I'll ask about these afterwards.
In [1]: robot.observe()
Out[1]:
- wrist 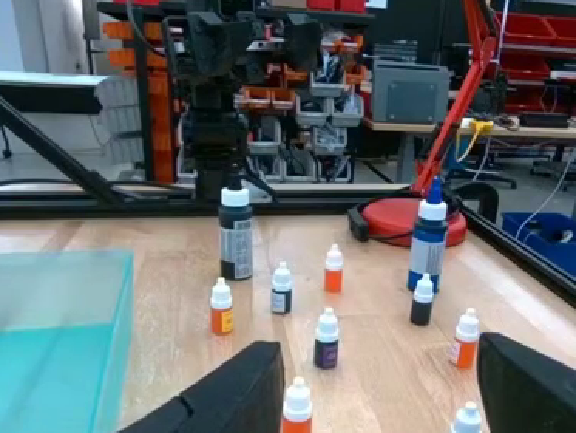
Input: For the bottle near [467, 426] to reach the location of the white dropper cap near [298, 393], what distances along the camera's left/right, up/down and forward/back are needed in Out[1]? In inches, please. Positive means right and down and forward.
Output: -3.9, -0.6, 0.6
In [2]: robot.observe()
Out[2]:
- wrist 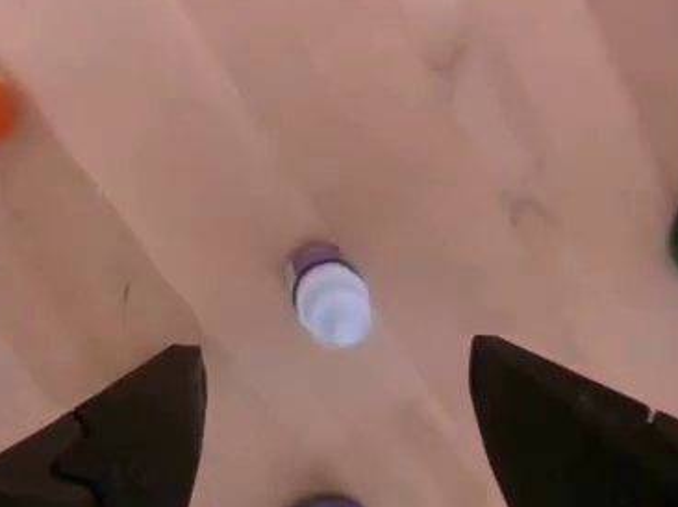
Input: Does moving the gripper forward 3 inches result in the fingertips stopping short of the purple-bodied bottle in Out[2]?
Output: No.
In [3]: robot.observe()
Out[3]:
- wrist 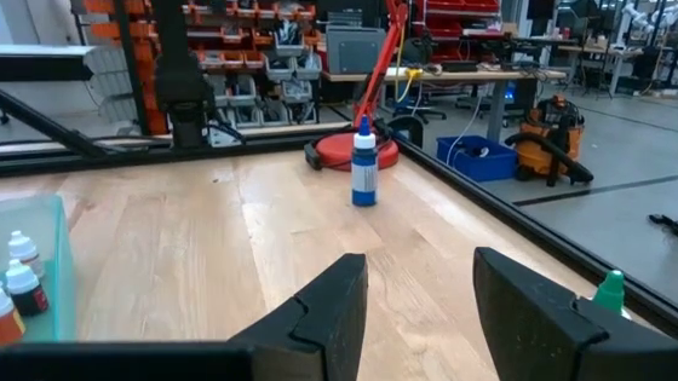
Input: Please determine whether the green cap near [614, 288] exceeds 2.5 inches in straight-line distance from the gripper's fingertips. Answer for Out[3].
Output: Yes.
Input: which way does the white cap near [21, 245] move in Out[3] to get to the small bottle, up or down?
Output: up
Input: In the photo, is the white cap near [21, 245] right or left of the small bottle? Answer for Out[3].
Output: left
